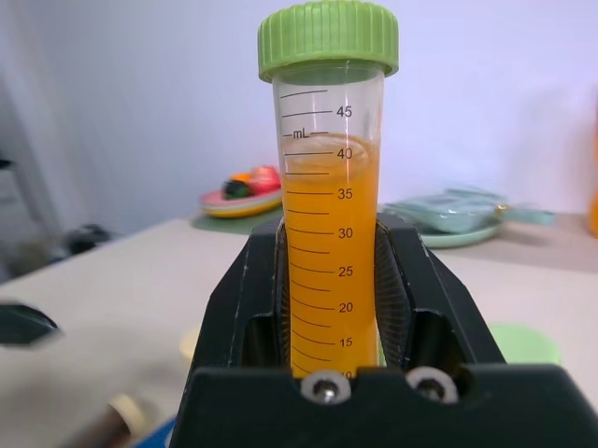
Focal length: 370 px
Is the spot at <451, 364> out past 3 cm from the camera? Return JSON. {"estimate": true}
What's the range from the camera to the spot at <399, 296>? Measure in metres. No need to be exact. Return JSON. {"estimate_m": 0.07}
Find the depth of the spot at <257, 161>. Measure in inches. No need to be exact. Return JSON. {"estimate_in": 34}
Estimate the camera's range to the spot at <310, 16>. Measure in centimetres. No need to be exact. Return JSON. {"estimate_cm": 7}
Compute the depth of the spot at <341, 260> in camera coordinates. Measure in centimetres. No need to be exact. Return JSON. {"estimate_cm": 9}
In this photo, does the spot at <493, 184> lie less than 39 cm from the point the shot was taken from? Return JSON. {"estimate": false}
